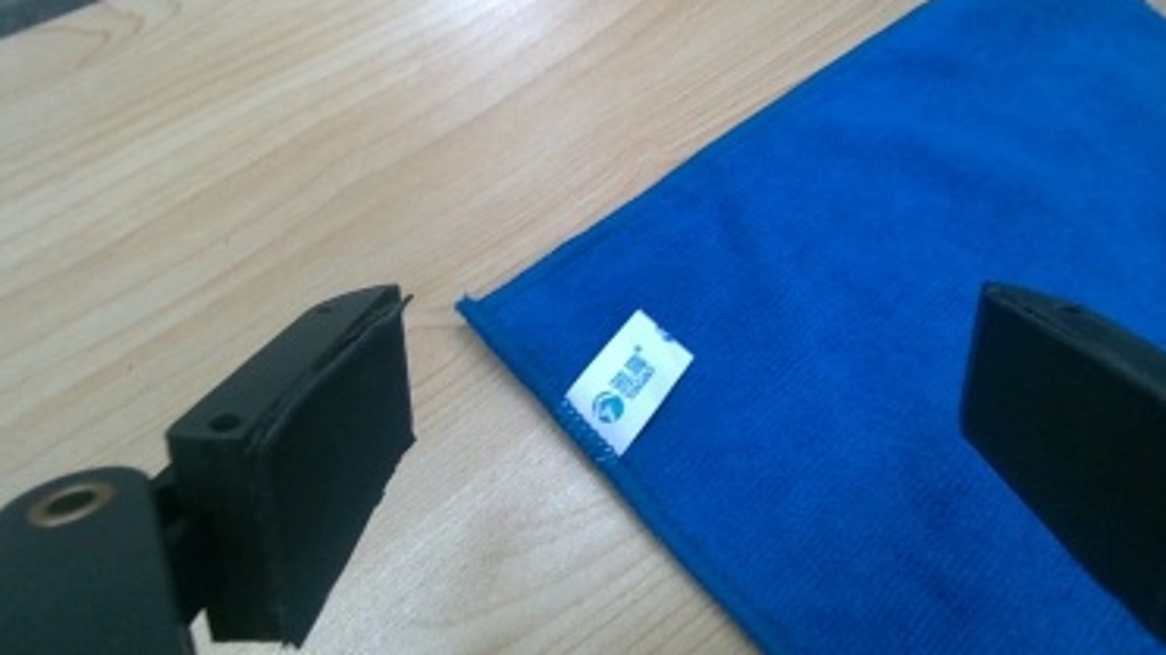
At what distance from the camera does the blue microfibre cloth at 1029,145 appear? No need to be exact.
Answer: It's roughly 24 cm from the lens.
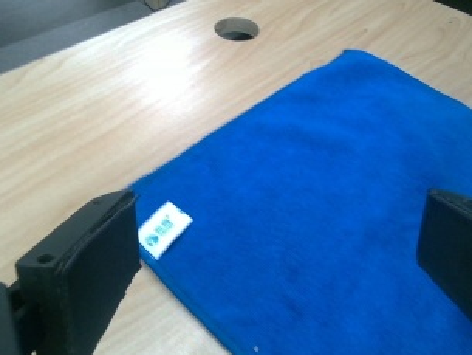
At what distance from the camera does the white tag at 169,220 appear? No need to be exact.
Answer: It's roughly 22 cm from the lens.
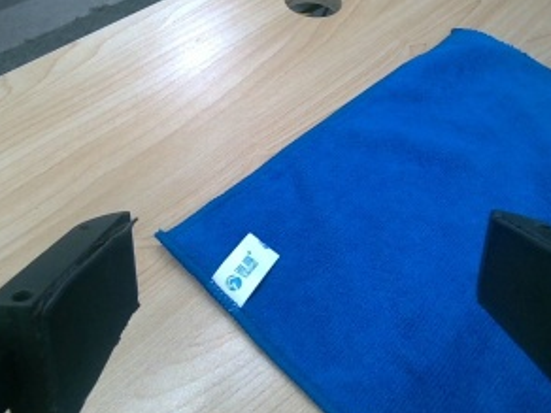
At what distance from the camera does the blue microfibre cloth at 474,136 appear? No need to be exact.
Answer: It's roughly 27 cm from the lens.
